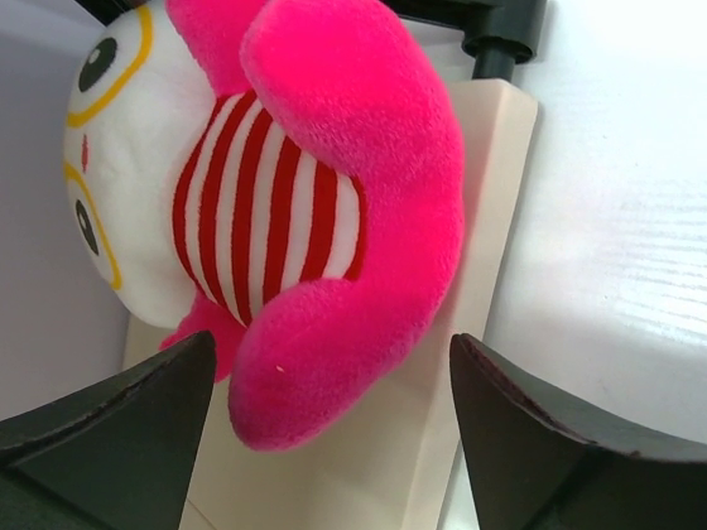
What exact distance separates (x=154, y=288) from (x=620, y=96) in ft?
0.558

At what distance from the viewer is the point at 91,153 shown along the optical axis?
0.172 m

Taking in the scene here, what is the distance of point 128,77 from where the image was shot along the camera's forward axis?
165 millimetres

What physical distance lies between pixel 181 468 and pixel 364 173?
0.085m

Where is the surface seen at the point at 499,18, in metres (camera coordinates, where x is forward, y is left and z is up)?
(0.163, -0.047, 0.080)

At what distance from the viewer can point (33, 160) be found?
0.914 ft

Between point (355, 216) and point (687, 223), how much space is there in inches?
3.92

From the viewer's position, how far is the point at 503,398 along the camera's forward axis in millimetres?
97

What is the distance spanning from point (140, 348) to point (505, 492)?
0.277 metres

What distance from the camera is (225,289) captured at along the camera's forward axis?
0.153 metres

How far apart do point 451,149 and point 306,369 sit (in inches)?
2.69

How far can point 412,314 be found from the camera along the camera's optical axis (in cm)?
13.5

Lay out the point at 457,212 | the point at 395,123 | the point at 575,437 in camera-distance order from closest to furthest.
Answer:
the point at 575,437
the point at 395,123
the point at 457,212

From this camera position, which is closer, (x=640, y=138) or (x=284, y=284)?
(x=284, y=284)

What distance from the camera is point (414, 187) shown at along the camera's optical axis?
0.422 ft

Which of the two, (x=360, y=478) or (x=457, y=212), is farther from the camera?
(x=360, y=478)

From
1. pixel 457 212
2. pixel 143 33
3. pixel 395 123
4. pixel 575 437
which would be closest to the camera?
pixel 575 437

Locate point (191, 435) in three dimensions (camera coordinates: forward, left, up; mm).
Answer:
(125, 42, -44)

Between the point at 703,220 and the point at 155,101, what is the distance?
0.169m

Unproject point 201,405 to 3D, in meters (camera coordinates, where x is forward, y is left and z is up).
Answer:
(0.133, 0.041, -0.038)

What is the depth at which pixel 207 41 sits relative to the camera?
0.480 ft

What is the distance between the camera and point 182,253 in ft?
0.528
